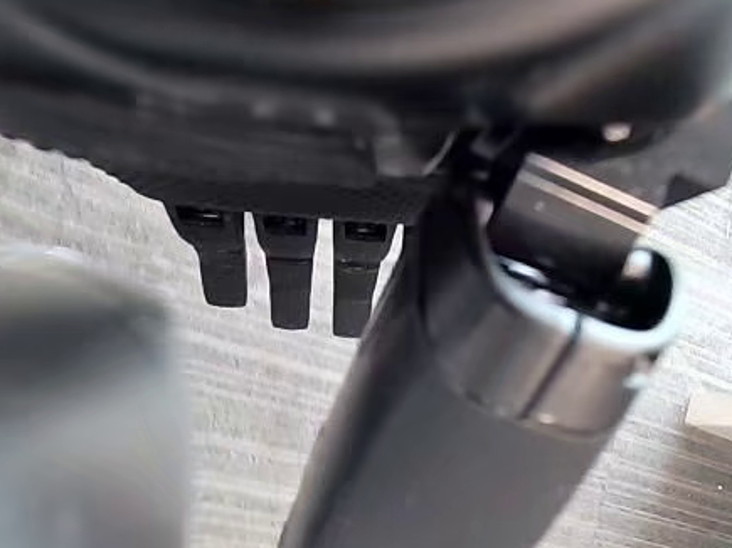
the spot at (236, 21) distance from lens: 4.6 cm.
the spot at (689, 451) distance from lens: 82.7 cm.
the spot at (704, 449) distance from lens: 83.7 cm.
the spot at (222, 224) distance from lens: 12.2 cm.
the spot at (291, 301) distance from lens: 17.3 cm.
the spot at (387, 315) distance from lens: 6.8 cm.
